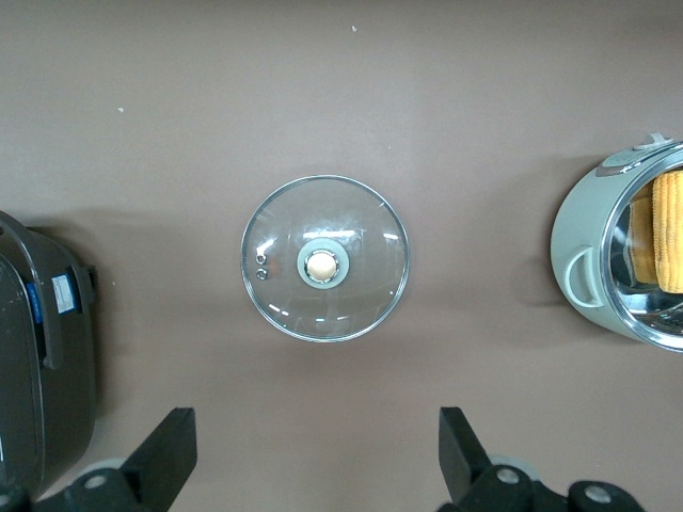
The pot near [581, 244], left or right of the fingertips, and how much? Answer in a sentence.
The horizontal offset in the image from the tool tip to the pot near [581, 244] is 29.3 cm to the right.
How far is the lid near [323, 260] from the end of the gripper fingers? Answer in a sentence.
The lid near [323, 260] is located 37.9 cm from the end effector's fingertips.
